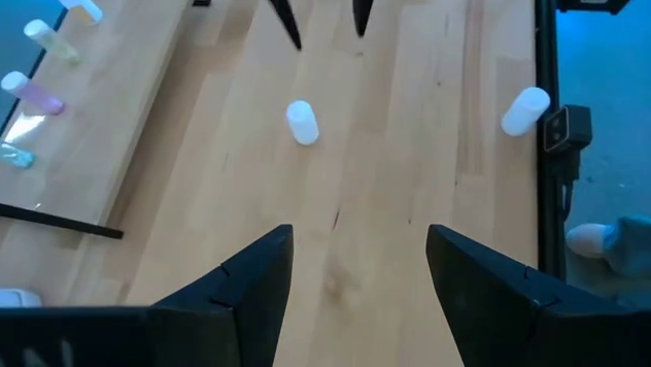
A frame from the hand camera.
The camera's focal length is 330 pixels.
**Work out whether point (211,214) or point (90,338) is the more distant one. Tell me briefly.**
Farther: point (211,214)

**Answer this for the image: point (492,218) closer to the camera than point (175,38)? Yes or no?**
Yes

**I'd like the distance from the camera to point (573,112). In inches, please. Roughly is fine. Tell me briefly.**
14 in or so.

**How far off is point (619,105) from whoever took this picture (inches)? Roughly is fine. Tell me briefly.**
Roughly 51 in from the viewpoint.

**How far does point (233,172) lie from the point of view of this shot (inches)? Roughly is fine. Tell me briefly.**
Point (233,172) sits about 18 in away.

